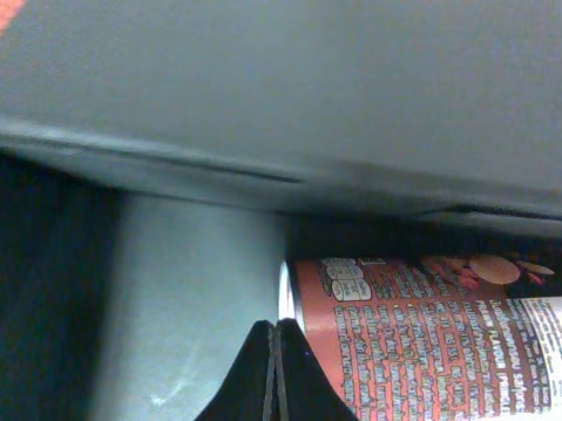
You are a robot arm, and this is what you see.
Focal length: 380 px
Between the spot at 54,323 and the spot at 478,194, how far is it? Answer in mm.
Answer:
149 millimeters.
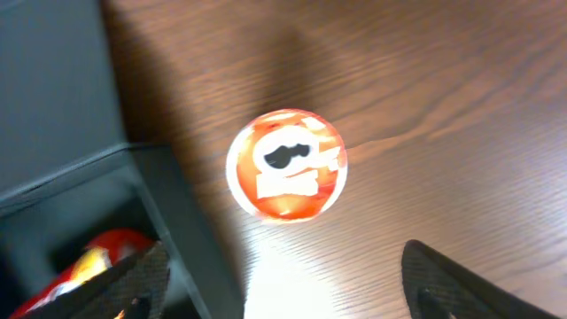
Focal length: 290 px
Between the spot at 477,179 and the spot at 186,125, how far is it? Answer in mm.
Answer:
290 millimeters.
